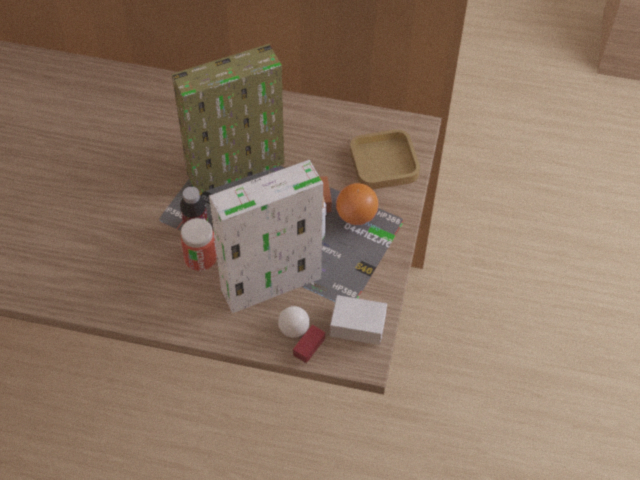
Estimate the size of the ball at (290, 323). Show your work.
Actual size ≈ 5.4 cm
Edges: (282, 332), (303, 311)
Apparent size = √((303 - 282)² + (332 - 311)²) = 30 px
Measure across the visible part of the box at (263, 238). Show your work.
Actual size ≈ 19.5 cm
Edges: (217, 255), (321, 218)
Apparent size = √((321 - 217)² + (255 - 218)²) = 110 px
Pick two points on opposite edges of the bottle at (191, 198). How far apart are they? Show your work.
Actual size ≈ 6.2 cm
Edges: (190, 187), (194, 218)
Apparent size = √((194 - 190)² + (218 - 187)²) = 31 px
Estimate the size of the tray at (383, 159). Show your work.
Actual size ≈ 13.2 cm
Edges: (353, 164), (415, 154)
Apparent size = √((415 - 353)² + (164 - 154)²) = 63 px
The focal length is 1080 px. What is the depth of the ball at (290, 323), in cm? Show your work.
Depth = focal length · actual size / apparent size = 1080 · 5.4 / 30 = 194.4 cm
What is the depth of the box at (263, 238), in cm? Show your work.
Depth = focal length · actual size / apparent size = 1080 · 19.5 / 110 = 191.5 cm
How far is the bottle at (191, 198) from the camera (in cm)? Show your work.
Depth = focal length · actual size / apparent size = 1080 · 6.2 / 31 = 216.0 cm
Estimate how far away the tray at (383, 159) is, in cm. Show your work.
Depth = focal length · actual size / apparent size = 1080 · 13.2 / 63 = 226.3 cm
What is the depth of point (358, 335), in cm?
196.2
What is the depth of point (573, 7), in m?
3.650
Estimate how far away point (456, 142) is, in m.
3.316
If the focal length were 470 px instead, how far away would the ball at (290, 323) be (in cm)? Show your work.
Depth = focal length · actual size / apparent size = 470 · 5.4 / 30 = 84.6 cm
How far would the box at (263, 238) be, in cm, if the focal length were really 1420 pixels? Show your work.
Depth = focal length · actual size / apparent size = 1420 · 19.5 / 110 = 251.7 cm
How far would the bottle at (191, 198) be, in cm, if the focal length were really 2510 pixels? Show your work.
Depth = focal length · actual size / apparent size = 2510 · 6.2 / 31 = 502.0 cm
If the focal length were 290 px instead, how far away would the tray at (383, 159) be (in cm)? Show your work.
Depth = focal length · actual size / apparent size = 290 · 13.2 / 63 = 60.8 cm
